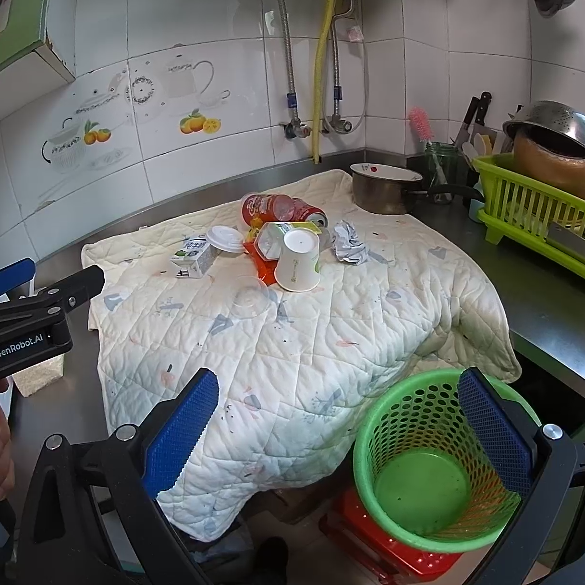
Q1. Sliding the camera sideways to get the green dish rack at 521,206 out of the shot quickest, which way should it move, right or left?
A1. left

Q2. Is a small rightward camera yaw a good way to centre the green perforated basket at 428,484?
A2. yes

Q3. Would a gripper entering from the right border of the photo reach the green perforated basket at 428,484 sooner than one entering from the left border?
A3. yes

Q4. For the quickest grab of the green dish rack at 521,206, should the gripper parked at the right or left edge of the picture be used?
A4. right

